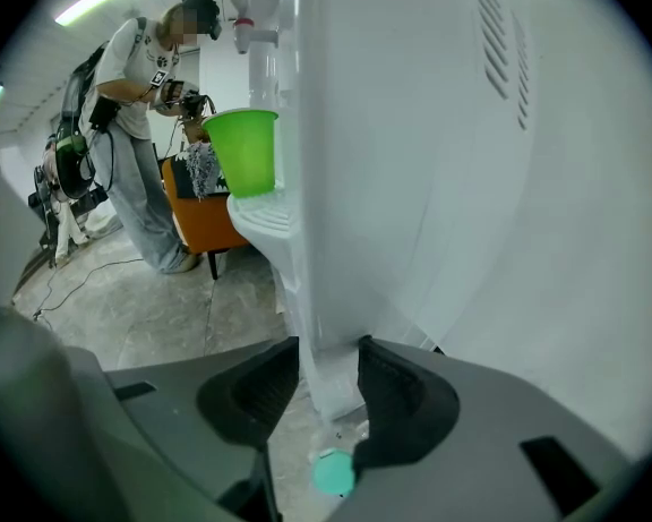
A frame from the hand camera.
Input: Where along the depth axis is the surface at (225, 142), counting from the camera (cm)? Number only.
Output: 11.6
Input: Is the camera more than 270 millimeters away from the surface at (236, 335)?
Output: yep
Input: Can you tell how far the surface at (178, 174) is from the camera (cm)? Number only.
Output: 44.6
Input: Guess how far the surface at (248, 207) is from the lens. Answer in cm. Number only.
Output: 13.6
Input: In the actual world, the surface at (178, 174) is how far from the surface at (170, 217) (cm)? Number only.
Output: 50.2
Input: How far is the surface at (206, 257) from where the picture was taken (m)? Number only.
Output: 0.888
